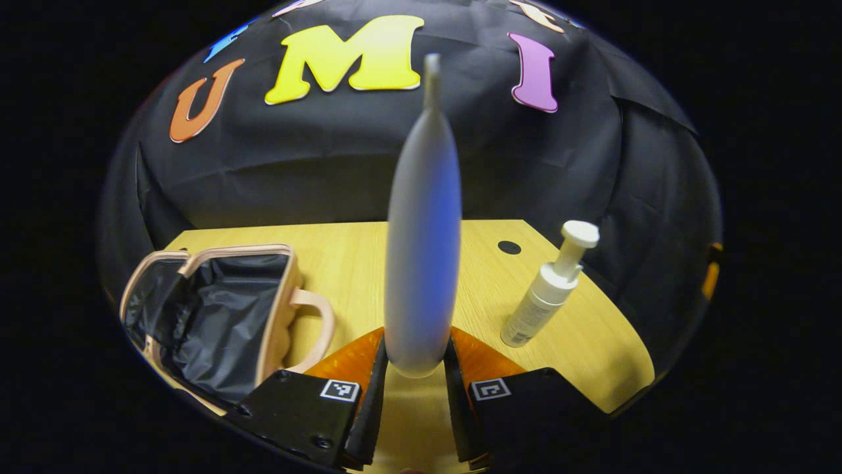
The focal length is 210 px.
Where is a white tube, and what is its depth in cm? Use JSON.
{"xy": [425, 201], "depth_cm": 6.8}
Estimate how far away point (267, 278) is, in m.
0.257
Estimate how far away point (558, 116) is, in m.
0.389
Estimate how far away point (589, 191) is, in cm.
55.8
